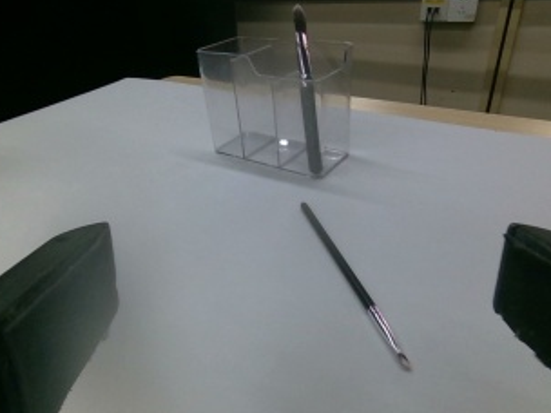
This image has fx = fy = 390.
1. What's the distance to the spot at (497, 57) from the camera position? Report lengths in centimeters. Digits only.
128.2
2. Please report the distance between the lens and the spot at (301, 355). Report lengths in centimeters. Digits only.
19.4
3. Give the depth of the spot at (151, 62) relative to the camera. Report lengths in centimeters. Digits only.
115.1
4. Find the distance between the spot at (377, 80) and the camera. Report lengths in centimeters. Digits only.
151.8
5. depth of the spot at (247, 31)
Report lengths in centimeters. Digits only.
169.1
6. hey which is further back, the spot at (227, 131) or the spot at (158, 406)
spot at (227, 131)
